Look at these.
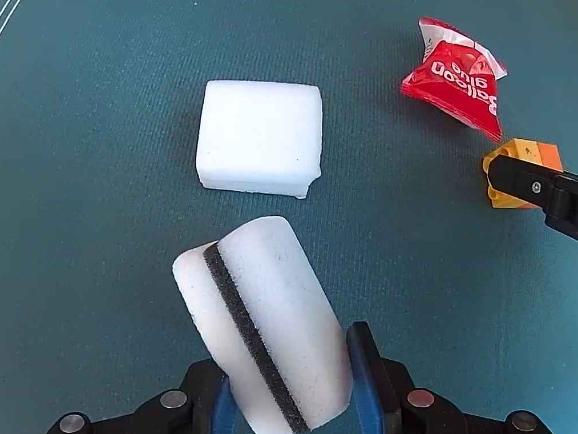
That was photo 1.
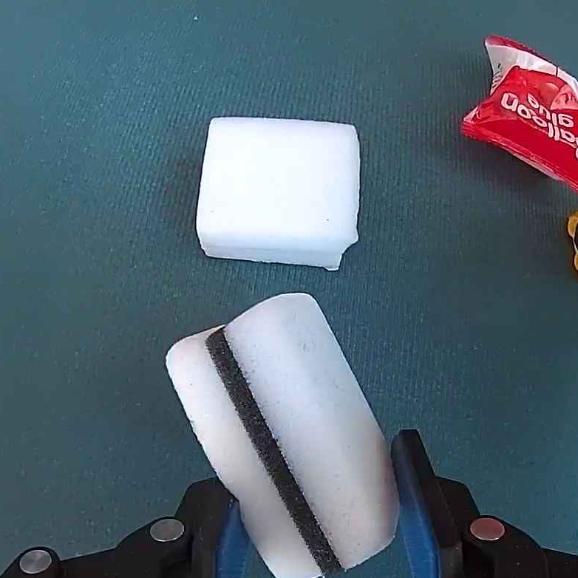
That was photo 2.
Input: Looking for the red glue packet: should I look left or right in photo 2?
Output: right
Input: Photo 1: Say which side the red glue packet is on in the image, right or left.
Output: right
